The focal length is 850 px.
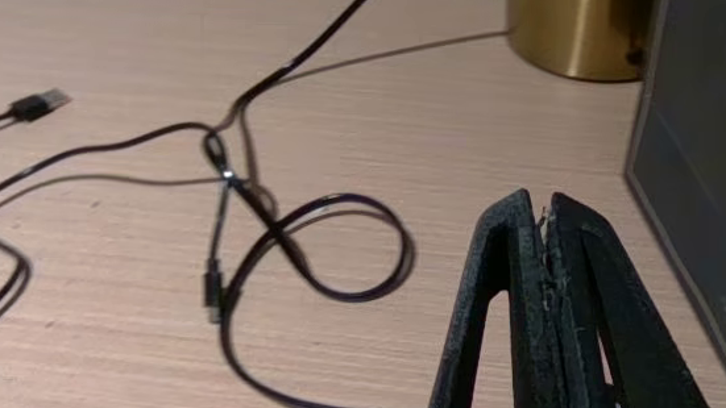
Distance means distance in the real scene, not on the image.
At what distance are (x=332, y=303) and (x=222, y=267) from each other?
6.0cm

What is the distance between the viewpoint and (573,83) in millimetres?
529

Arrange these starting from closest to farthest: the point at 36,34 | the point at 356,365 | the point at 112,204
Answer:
the point at 356,365 < the point at 112,204 < the point at 36,34

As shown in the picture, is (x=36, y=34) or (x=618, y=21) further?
(x=36, y=34)

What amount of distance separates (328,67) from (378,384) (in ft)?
0.843

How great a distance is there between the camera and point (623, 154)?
18.44 inches

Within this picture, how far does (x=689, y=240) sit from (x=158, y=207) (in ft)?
0.879

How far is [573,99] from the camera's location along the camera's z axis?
0.516 meters

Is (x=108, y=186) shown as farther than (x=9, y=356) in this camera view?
Yes

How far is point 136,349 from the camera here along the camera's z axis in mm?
384

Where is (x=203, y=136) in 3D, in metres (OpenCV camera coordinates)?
(-0.090, -0.038, 0.504)

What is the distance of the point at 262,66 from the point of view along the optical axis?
22.03 inches

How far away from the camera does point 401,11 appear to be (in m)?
0.612

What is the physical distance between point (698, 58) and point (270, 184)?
232 millimetres

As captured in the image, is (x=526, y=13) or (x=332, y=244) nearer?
(x=332, y=244)

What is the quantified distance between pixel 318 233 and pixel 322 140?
8.1 centimetres

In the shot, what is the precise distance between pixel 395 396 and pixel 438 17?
32.9cm

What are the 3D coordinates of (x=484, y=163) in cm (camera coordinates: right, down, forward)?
(6.7, -2.2, 47.1)

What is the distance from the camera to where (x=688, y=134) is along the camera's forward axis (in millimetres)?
358

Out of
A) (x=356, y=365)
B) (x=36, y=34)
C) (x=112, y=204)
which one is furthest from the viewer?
(x=36, y=34)

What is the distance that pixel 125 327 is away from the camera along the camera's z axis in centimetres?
39.6

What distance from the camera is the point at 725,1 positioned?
1.008 ft

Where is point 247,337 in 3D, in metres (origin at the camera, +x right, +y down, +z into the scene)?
(-0.051, 0.060, 0.384)
